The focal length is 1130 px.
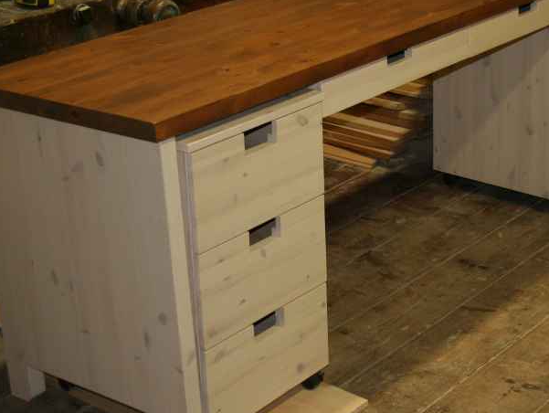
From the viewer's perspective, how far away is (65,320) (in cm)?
243

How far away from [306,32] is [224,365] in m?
0.81

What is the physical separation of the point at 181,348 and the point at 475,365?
863 millimetres

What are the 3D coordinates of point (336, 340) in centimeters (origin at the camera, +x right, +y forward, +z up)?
(16, 289, -34)

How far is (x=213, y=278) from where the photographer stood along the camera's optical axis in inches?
87.2

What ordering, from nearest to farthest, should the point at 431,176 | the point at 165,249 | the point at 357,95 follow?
the point at 165,249, the point at 357,95, the point at 431,176

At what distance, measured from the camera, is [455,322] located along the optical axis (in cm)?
294

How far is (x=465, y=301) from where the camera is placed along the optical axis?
10.0 ft

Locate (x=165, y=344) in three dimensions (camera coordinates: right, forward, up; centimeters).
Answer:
(-21, 223, -27)

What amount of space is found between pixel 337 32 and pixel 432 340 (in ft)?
2.72

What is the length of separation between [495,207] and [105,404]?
158cm

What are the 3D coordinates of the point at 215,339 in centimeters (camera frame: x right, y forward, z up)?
(-12, 226, -26)

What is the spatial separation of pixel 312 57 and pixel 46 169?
1.97ft

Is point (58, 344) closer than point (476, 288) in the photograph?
Yes

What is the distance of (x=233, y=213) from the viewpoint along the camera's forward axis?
222 cm

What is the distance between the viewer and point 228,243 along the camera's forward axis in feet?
7.31

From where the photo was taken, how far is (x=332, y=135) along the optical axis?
13.6ft

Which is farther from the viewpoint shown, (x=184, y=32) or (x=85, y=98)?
(x=184, y=32)

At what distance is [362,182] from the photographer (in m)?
3.89

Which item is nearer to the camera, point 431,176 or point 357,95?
point 357,95

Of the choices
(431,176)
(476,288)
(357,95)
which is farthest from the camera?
(431,176)

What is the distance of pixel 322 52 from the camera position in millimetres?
2429

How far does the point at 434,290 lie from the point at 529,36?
2.88ft
